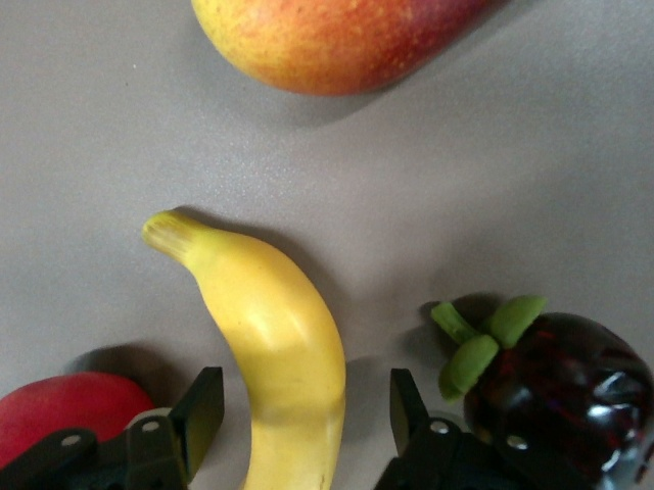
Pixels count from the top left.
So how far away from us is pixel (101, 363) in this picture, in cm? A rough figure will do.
approximately 19cm
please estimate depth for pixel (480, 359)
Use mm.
approximately 129mm
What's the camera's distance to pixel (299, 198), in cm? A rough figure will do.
approximately 16cm
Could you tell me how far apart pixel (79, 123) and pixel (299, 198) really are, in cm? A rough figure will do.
approximately 10cm
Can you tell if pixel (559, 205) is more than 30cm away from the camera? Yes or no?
no
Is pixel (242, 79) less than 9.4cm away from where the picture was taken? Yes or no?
no
